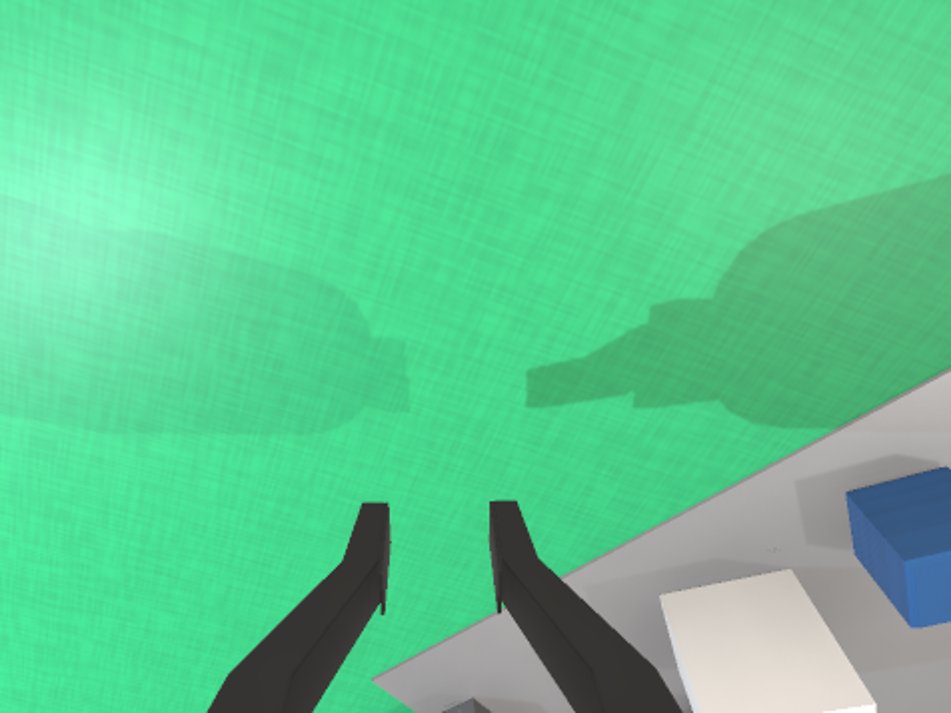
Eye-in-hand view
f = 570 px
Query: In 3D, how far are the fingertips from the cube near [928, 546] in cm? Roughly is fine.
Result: About 13 cm
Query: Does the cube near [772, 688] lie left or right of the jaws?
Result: Right
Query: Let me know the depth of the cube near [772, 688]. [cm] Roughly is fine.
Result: About 15 cm
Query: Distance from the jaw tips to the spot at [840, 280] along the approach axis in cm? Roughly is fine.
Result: About 4 cm
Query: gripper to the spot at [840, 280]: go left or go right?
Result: Right
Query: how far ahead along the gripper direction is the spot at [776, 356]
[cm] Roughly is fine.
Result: About 4 cm
